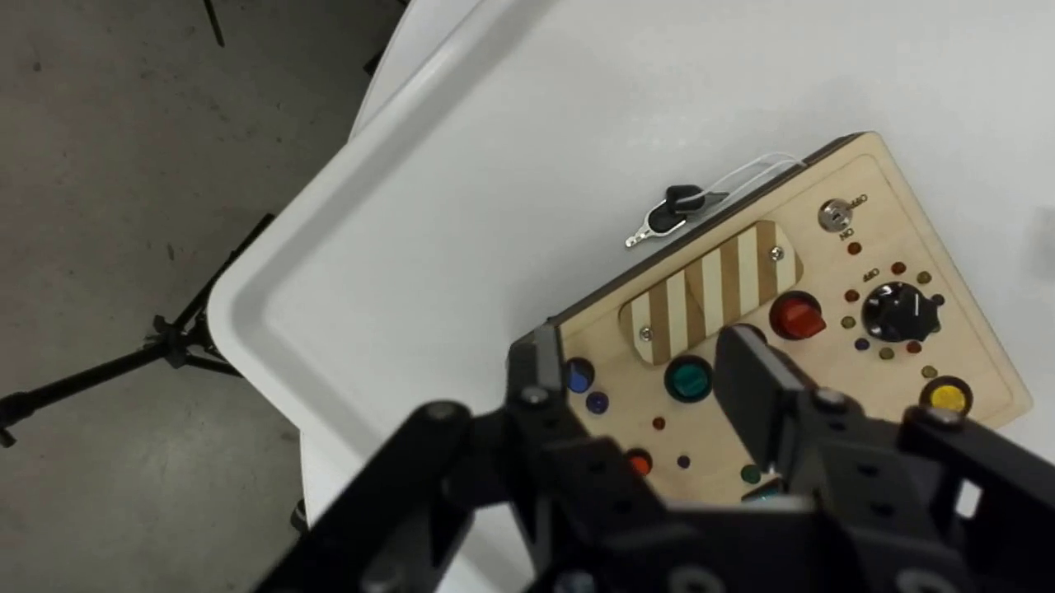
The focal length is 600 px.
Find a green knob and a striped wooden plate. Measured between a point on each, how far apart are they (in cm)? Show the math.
Green knob: pixel (688, 381), depth ≈ 27.6 cm
Striped wooden plate: pixel (710, 293), depth ≈ 27.0 cm
Difference across the image ≈ 4.1 cm
Depth difference = 27.6 - 27.0 = 0.6 cm
Distance = √(difference across the image² + depth difference²) = √(4.1² + 0.6²) = 4.1 cm
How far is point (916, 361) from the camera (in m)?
0.27
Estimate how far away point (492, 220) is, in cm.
30.9
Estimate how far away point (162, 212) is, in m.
1.08
